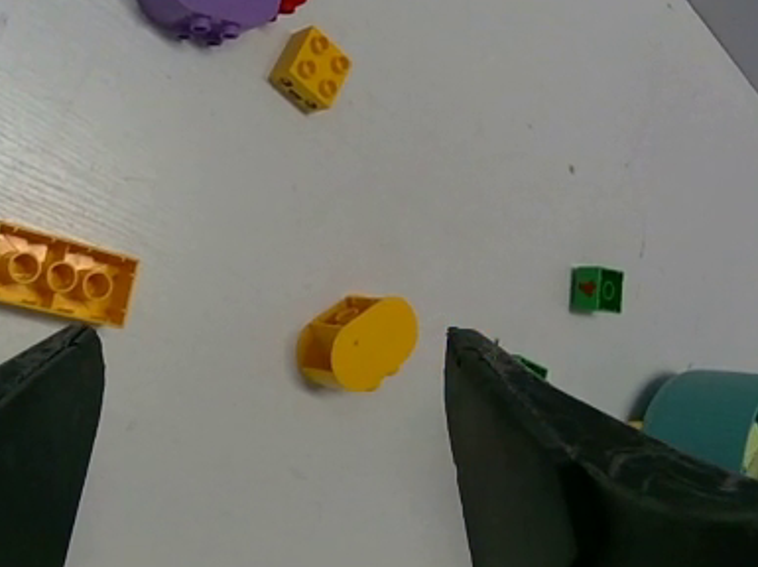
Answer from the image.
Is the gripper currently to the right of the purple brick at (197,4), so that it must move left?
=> Yes.
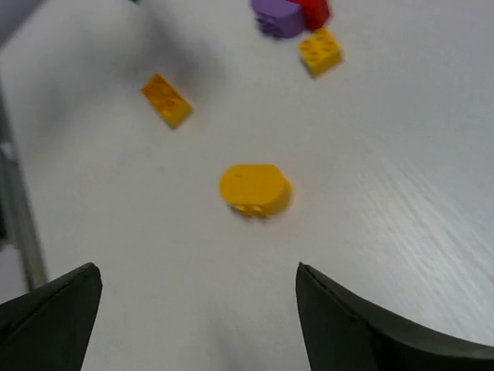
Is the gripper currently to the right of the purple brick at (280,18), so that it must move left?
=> No.
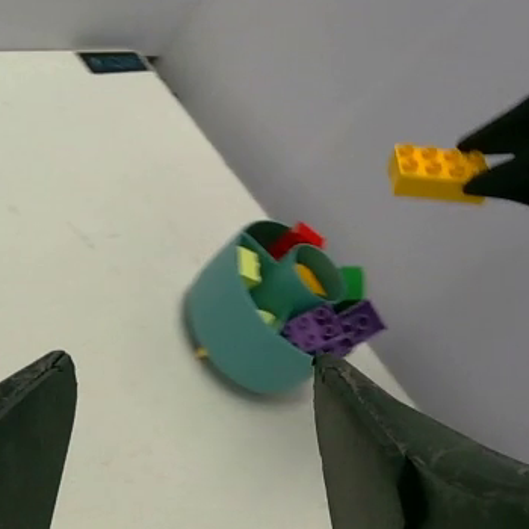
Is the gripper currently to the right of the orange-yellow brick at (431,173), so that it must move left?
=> No.
